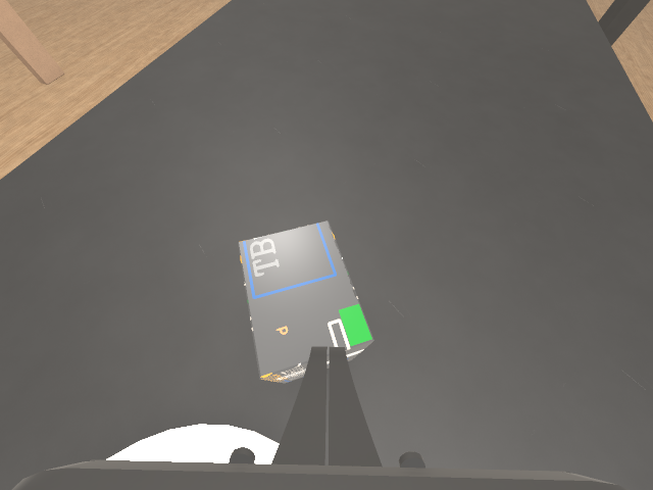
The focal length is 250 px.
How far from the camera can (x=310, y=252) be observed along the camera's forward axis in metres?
0.138

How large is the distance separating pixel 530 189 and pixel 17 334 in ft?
1.656

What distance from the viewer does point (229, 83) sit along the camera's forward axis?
38.2 centimetres

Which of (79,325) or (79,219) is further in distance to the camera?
(79,219)

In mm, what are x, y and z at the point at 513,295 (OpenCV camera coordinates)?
(168, 45, 228)

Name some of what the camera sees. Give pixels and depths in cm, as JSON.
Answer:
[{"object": "box", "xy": [300, 300], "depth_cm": 12.5}]

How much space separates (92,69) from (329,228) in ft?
7.983

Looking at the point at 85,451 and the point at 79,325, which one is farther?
the point at 79,325

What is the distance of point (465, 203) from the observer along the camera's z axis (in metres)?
0.279

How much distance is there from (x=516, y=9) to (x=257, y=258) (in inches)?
31.64

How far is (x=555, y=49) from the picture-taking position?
0.465 meters

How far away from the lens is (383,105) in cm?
36.4

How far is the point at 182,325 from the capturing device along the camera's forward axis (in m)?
0.207

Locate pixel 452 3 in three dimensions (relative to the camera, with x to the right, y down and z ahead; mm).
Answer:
(278, -532, 559)

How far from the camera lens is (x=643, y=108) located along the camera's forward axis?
379mm

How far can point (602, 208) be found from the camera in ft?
0.920

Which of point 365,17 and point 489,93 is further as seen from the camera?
point 365,17

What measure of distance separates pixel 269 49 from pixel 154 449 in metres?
0.539
